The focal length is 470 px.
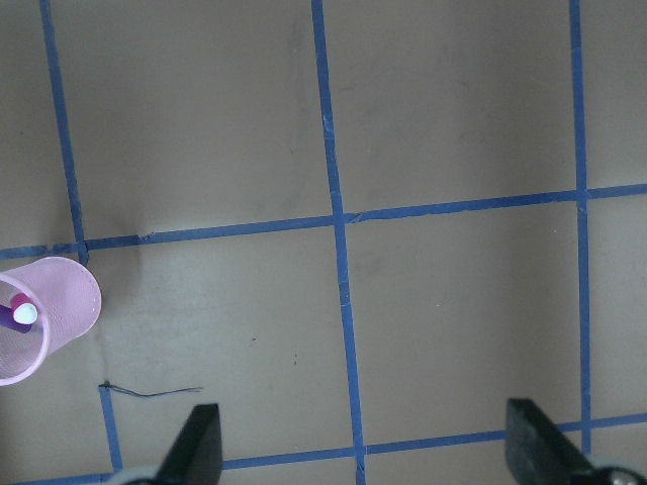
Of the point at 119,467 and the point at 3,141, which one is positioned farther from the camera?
the point at 119,467

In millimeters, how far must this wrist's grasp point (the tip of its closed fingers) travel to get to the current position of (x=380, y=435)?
356

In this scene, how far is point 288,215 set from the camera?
1.481 ft

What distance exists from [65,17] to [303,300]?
0.339 meters

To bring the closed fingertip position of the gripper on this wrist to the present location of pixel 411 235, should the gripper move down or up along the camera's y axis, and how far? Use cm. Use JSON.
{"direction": "up", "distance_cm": 6.4}

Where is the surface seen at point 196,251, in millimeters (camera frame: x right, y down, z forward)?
(-124, 8, 453)

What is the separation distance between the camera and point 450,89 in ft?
1.446

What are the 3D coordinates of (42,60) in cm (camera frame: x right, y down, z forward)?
(-25.8, -16.7, 42.6)

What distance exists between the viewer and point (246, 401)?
474 millimetres

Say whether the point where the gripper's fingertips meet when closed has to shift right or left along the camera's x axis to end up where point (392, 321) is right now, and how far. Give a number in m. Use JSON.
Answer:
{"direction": "right", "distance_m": 0.055}

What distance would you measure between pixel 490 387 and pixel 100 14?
517 mm

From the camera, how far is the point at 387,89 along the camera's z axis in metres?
0.439

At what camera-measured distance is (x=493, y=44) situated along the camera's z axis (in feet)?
1.432

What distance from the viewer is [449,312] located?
469 millimetres

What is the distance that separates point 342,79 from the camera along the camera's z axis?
1.432ft

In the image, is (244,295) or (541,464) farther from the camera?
(244,295)

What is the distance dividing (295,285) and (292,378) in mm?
95

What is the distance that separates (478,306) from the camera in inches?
18.46

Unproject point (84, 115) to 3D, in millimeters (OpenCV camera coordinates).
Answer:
(-223, -117, 433)

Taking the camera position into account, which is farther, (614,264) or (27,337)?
(614,264)

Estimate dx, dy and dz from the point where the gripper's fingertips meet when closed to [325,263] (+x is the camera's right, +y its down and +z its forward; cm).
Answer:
(-1.2, -3.7, 29.8)

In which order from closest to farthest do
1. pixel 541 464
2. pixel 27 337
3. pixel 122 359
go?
1. pixel 541 464
2. pixel 27 337
3. pixel 122 359

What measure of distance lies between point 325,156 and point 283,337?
0.183m

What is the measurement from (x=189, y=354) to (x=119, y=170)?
0.190 m

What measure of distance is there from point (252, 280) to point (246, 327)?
48 mm

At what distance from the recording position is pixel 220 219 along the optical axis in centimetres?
45.0

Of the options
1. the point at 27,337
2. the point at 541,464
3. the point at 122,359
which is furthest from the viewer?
the point at 122,359
